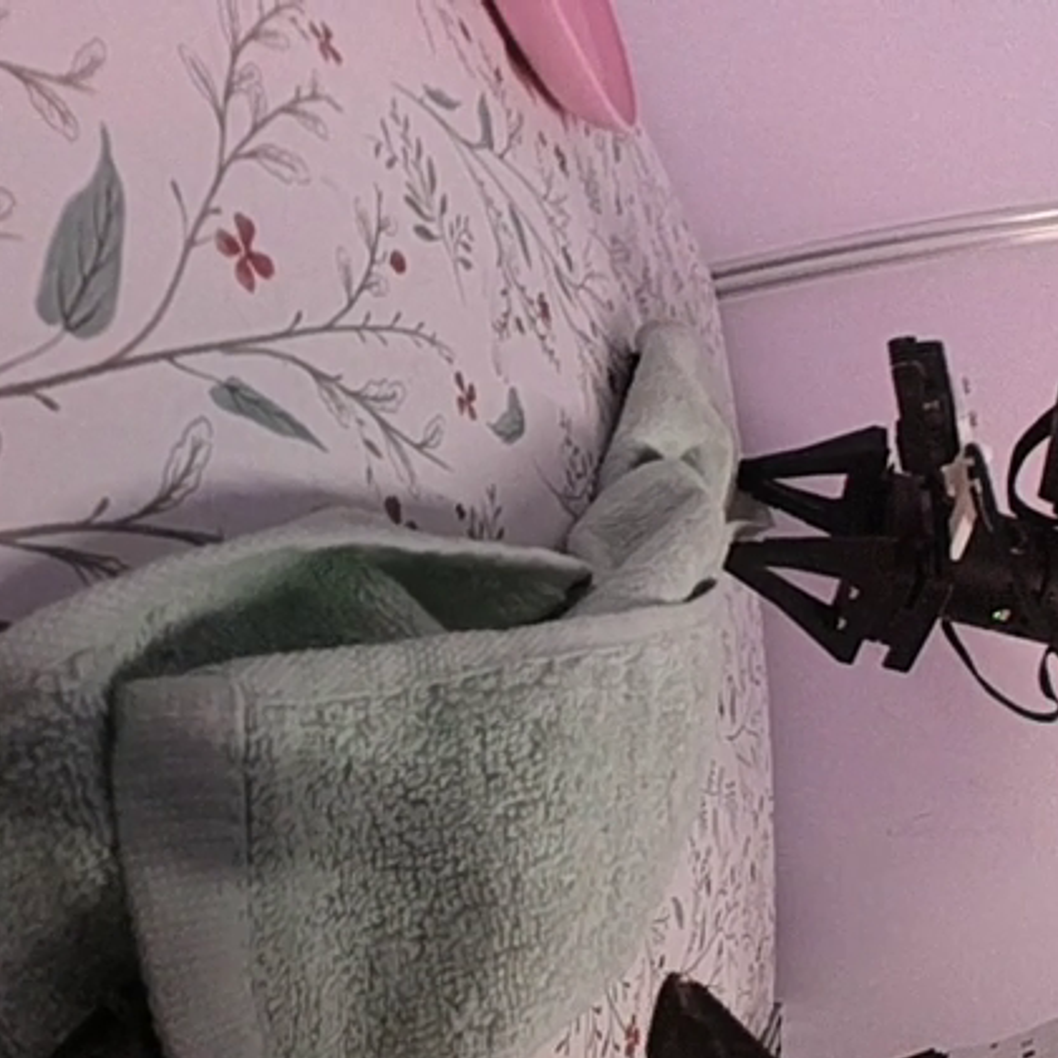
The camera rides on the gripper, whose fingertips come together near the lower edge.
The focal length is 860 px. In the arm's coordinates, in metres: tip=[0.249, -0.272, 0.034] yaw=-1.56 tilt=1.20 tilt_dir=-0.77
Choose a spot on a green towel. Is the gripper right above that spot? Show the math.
Green towel: pixel (341, 779)
Where the gripper would land: (391, 1024)
Error right in the image ≈ -0.011 m
Error up in the image ≈ 0.030 m
Image right, in the arm's axes = (cos(yaw), sin(yaw)) = (cos(-1.56), sin(-1.56)) = (0.011, -1.000)
Image up, in the arm's axes = (-sin(yaw), cos(yaw)) = (1.000, 0.011)
Move = error right * image right + error up * image up = -0.011 * (0.011, -1.000) + 0.030 * (1.000, 0.011) = (0.030, 0.011) m
Goal = tip + move = (0.249, -0.272) + (0.030, 0.011) = (0.279, -0.261) m
Distance to move = sqrt(0.030^2 + 0.011^2) = 0.032 m
Lined up (within 0.02 m)? 0.032 >= 0.02, so no
